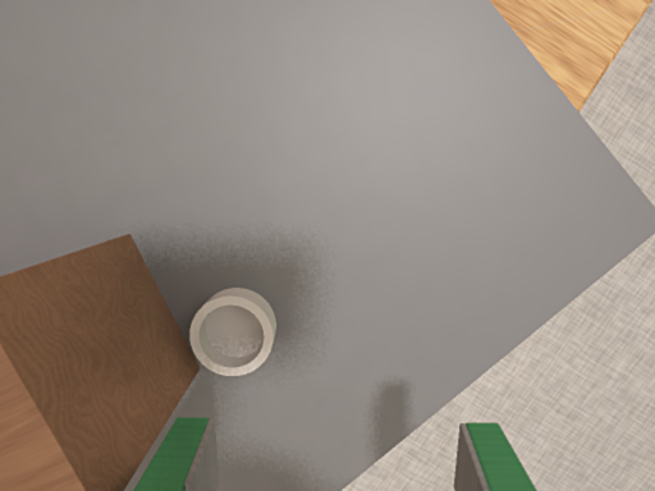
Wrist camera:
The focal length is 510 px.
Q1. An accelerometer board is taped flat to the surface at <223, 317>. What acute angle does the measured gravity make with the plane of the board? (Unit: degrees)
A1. 90°.

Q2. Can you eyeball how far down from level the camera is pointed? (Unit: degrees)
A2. 81°.

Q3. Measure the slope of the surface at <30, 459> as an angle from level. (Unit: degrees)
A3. 0°.

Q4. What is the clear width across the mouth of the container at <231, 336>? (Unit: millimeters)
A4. 26 mm.

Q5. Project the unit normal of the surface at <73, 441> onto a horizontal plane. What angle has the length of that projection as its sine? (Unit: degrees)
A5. 90°.

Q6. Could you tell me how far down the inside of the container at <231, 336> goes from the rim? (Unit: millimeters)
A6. 11 mm.

